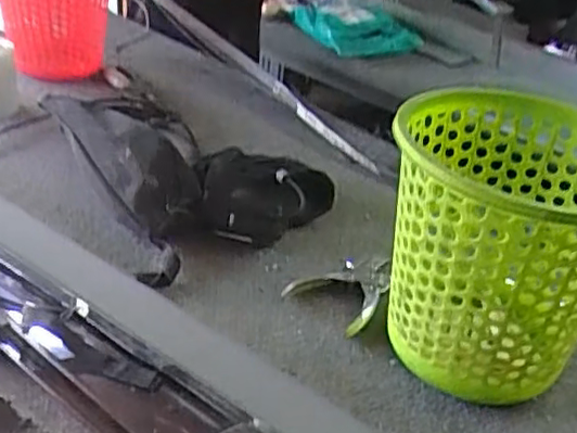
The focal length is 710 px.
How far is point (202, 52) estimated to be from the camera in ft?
4.203

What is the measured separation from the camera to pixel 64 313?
27.52 inches

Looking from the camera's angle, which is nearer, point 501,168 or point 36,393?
point 36,393

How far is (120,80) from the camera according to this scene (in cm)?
111.9

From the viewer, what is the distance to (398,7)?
2.065m

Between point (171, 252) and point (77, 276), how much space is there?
10.8 cm

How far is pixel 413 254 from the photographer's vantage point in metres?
0.636

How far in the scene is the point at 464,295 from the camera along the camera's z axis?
60.5cm

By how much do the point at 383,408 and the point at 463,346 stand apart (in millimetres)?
100

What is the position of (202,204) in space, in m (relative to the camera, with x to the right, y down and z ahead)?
(-0.104, -0.014, 0.863)

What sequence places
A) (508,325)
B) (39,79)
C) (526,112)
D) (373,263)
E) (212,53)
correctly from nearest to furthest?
(508,325)
(526,112)
(373,263)
(39,79)
(212,53)

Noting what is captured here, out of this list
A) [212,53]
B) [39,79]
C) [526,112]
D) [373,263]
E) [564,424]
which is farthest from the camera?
[212,53]

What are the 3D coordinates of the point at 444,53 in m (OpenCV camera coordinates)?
(0.429, -0.448, 1.938)

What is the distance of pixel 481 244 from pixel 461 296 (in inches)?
2.38

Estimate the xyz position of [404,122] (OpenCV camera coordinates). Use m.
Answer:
(0.107, -0.087, 0.650)

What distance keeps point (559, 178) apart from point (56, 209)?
0.581 m

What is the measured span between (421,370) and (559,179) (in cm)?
24.6

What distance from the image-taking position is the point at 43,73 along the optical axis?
1.131m

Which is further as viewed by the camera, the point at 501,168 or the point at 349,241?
the point at 349,241

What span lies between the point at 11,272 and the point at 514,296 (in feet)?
1.664

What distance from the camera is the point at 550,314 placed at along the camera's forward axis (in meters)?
0.595

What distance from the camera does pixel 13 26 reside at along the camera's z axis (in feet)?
3.548

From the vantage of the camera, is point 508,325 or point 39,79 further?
point 39,79
